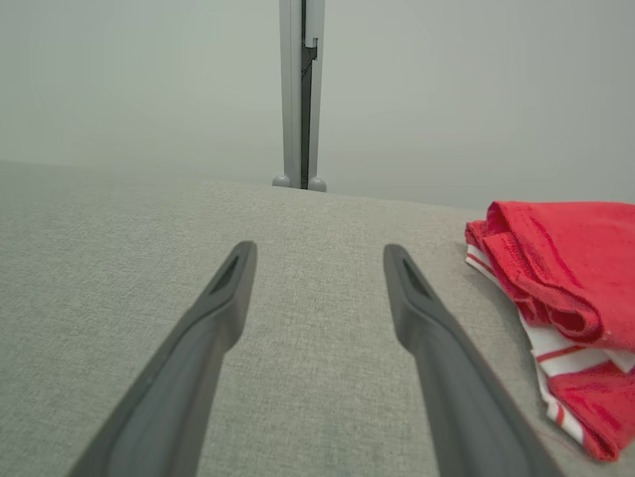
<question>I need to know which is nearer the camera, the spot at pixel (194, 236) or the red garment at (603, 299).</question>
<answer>The red garment at (603, 299).</answer>
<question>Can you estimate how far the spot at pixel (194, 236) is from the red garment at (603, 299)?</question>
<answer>About 0.290 m.</answer>
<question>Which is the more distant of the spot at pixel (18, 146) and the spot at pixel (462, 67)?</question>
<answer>The spot at pixel (18, 146).</answer>
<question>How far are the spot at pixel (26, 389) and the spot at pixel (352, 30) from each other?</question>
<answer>About 0.605 m.</answer>
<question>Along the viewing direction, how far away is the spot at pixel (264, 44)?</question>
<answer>About 0.561 m.</answer>
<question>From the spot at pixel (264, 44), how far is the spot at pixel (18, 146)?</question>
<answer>About 0.647 m.</answer>
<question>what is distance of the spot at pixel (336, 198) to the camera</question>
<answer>About 0.381 m.</answer>
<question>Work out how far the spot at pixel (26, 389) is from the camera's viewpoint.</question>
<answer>About 0.169 m.</answer>
